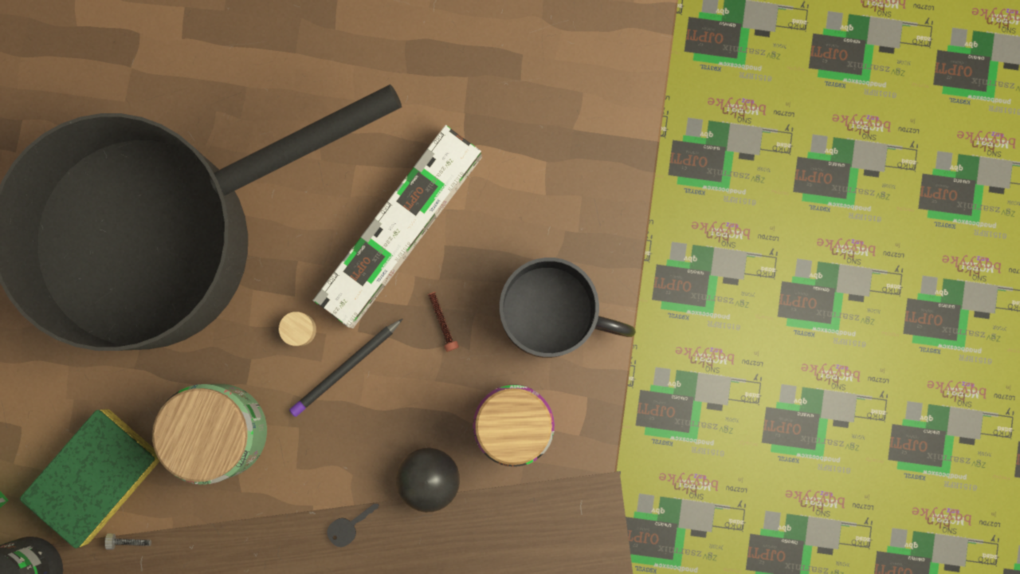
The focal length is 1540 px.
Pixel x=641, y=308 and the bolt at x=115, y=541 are 1.13 m apart.
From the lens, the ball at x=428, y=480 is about 1.33 m away.
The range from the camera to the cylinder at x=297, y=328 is 1.38 m.
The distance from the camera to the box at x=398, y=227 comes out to 1.36 m.
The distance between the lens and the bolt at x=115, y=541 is 1.38 m.
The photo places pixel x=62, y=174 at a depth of 1.40 m.
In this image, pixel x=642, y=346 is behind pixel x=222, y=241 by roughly 0.94 m.
